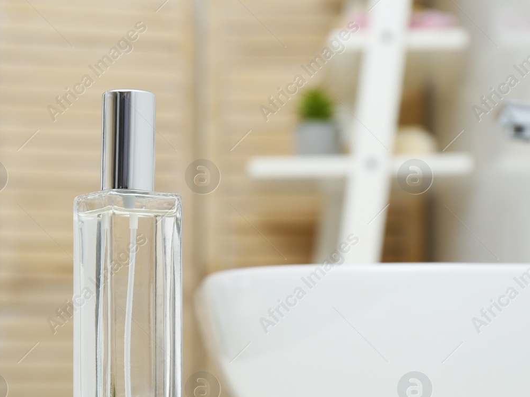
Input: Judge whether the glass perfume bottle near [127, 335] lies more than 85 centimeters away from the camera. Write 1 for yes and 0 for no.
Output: 0
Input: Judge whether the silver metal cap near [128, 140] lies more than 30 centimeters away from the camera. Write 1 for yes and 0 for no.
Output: 1
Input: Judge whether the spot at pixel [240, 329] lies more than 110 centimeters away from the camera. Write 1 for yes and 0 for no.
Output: 0
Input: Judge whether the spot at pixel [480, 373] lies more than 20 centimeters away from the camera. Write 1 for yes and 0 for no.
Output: 1
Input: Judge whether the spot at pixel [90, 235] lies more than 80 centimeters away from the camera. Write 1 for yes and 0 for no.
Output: 0
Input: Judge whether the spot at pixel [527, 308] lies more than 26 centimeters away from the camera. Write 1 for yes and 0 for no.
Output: 1
